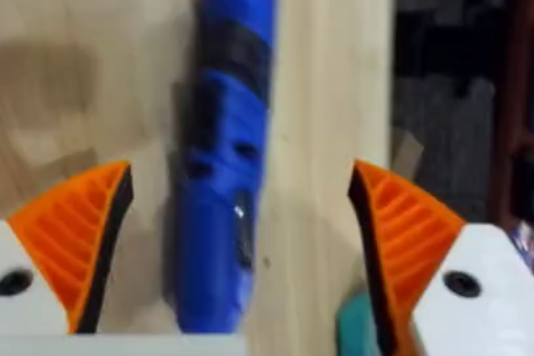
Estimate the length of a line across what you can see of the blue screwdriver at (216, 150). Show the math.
Physical span: about 4.2 cm
Edges: (177, 146), (266, 155)
Span in the image = sqrt((266 - 177)^2 + (155 - 146)^2) = 89 px
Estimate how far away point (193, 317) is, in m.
0.216
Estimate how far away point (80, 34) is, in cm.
17.7
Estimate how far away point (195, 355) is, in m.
0.099
